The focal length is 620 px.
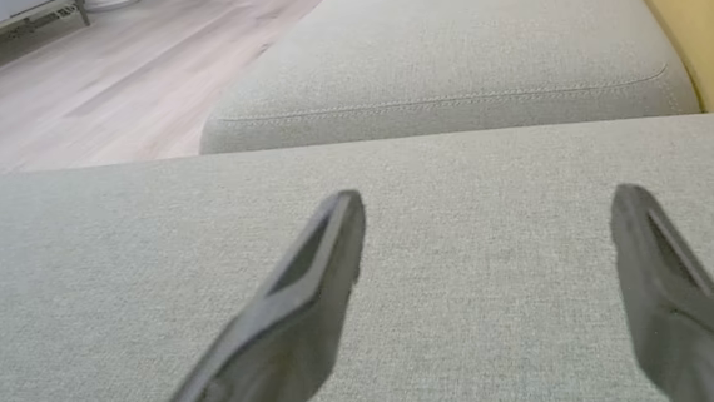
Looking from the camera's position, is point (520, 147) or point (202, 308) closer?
point (202, 308)

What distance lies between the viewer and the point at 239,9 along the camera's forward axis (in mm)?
2974

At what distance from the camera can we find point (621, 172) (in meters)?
0.345

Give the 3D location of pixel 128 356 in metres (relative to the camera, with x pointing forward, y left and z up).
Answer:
(0.314, 0.103, -0.071)

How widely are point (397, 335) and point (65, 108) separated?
6.739 feet

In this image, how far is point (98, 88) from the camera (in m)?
2.223

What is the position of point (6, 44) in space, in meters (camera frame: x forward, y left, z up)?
(3.212, 1.631, 0.750)

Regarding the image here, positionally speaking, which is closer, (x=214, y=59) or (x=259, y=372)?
(x=259, y=372)

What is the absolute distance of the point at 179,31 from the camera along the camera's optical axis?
2747mm

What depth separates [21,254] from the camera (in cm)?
43.2

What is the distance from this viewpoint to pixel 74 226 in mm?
457

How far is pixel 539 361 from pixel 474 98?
1.380 feet

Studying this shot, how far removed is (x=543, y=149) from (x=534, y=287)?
0.490 ft

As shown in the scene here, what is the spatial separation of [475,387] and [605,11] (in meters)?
0.621

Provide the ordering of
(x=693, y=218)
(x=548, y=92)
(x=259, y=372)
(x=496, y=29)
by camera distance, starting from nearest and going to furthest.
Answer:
1. (x=259, y=372)
2. (x=693, y=218)
3. (x=548, y=92)
4. (x=496, y=29)

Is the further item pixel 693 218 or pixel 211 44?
pixel 211 44

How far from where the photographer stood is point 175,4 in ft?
11.104

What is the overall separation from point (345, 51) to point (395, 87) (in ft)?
0.359

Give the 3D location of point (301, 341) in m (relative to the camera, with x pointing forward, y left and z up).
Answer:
(0.082, 0.007, -0.018)

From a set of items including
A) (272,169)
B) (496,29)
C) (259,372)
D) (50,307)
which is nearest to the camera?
(259,372)

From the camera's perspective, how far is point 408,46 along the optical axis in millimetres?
711

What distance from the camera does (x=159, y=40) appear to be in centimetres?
268.3

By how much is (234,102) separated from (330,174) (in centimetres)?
32.9
